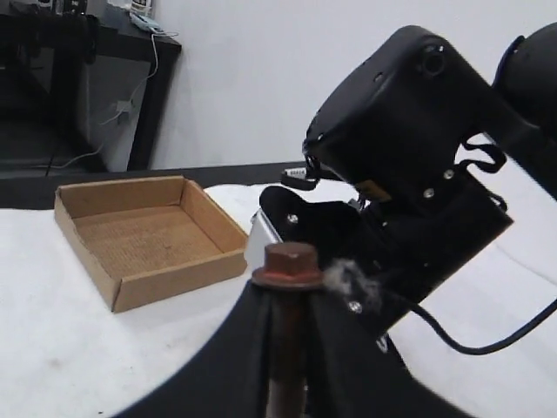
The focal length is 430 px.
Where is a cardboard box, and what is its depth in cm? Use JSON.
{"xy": [149, 236], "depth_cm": 48.8}
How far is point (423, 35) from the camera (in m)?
0.192
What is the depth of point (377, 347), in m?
0.083
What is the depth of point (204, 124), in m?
1.373
